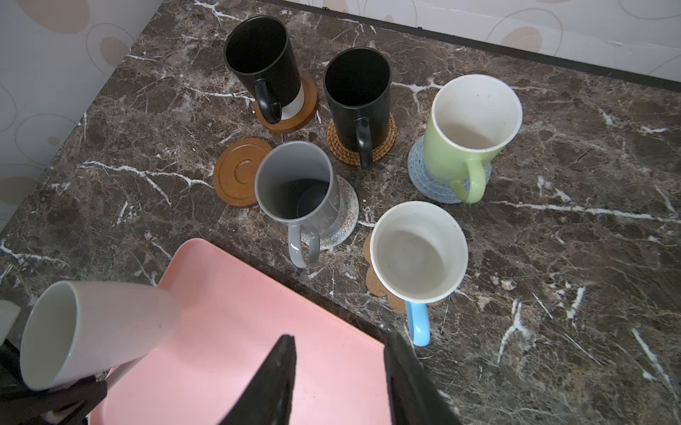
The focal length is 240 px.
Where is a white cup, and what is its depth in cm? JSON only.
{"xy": [92, 331], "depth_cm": 19.8}
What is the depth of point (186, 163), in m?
0.411
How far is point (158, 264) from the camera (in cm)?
37.0
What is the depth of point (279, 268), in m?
0.338
